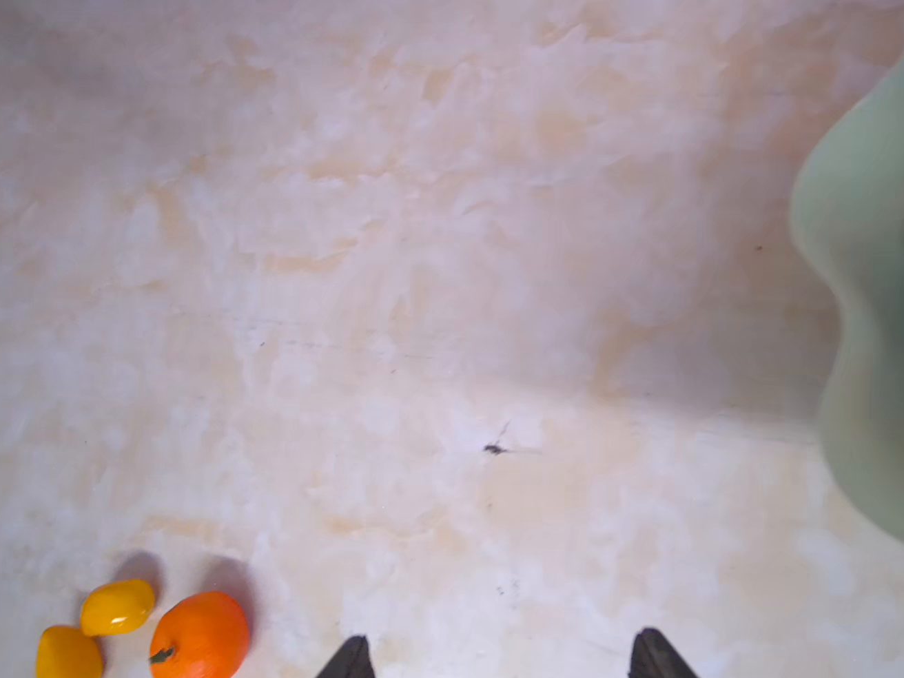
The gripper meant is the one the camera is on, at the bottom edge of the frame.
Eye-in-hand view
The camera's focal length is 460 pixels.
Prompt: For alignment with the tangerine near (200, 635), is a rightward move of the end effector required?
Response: Nope.

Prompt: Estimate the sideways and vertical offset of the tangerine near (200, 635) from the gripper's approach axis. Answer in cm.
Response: left by 13.7; down by 10.2

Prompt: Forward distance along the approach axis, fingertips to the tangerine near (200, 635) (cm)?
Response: 8.4

